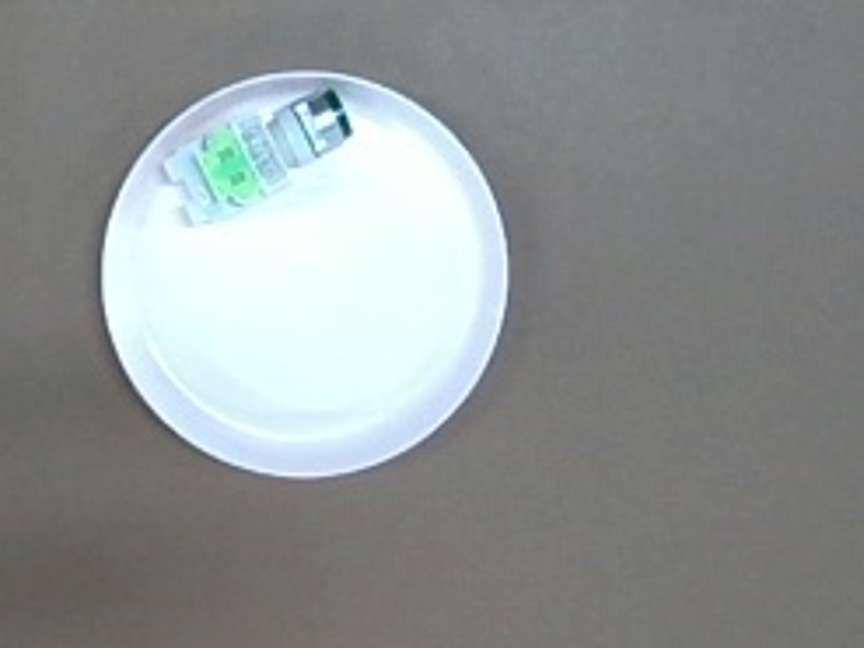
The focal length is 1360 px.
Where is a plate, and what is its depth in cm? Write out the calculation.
Position in the image: (306, 334)
Opposite edges: (304, 71), (304, 474)
Apparent size = 474 - 71 = 403 px
True size ≈ 18.4 cm
Distance = focal length × true size / apparent size = 1360 × 18.4 / 403 = 62.1 cm
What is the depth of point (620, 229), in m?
0.63
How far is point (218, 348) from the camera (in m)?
0.64
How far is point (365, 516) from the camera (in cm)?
64.8
